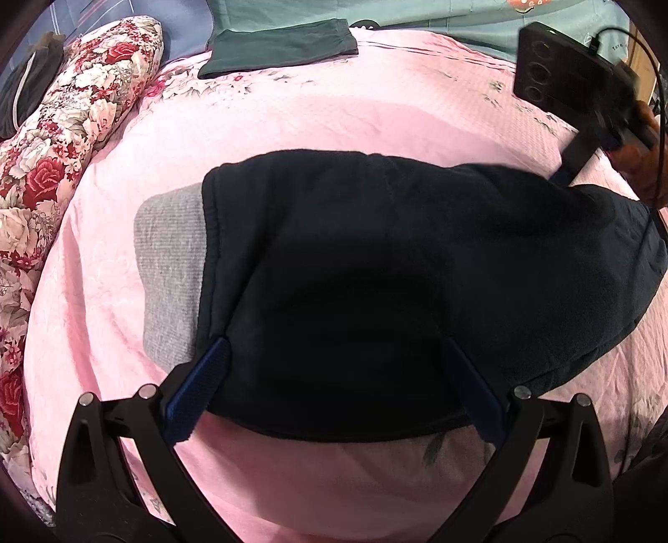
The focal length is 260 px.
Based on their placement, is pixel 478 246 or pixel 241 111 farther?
pixel 241 111

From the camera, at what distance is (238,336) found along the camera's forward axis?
0.319ft

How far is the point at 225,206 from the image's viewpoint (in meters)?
0.100

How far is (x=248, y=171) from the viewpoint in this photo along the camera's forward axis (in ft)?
0.347

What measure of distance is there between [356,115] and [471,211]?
160mm

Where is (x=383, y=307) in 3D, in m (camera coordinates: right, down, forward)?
(0.021, 0.017, 0.104)

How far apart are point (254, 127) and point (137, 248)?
17.1cm

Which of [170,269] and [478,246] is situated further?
[478,246]

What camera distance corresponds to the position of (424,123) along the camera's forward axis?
0.216 m

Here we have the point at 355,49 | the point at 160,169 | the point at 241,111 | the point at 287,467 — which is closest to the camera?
the point at 287,467

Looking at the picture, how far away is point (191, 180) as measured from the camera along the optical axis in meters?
0.179

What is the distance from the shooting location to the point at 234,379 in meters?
0.091

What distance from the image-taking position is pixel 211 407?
89 millimetres

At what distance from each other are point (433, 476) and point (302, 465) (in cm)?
6.1

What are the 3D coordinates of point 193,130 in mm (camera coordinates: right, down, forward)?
(-150, -146, 217)

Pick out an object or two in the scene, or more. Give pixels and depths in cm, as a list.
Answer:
- pink bedspread (334, 113): 22.0 cm

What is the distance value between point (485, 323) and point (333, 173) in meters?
0.102

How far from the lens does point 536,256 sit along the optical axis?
0.120m
